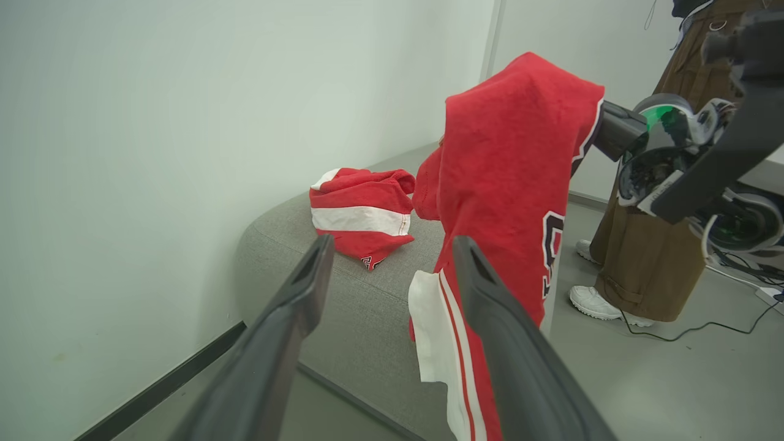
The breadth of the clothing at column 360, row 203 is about 6.3 inches.
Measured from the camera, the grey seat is 18.1 inches away.
